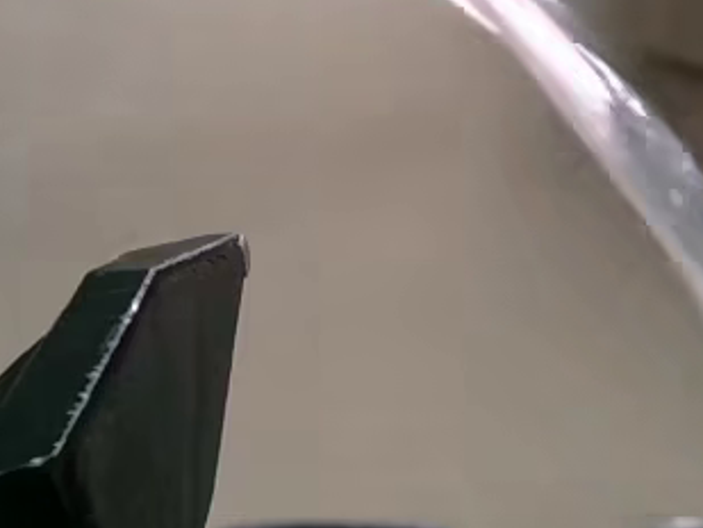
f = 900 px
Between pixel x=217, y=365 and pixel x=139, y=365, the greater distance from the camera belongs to pixel x=217, y=365.
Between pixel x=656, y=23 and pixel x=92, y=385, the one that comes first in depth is pixel x=92, y=385.
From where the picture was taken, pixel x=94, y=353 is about 7.0 centimetres away.
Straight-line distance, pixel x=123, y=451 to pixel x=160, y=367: 1.0 centimetres.
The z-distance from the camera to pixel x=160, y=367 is 7.7 centimetres.
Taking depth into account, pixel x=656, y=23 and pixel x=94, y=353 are 19.2 centimetres apart.
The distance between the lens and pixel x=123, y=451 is 6.9 centimetres.
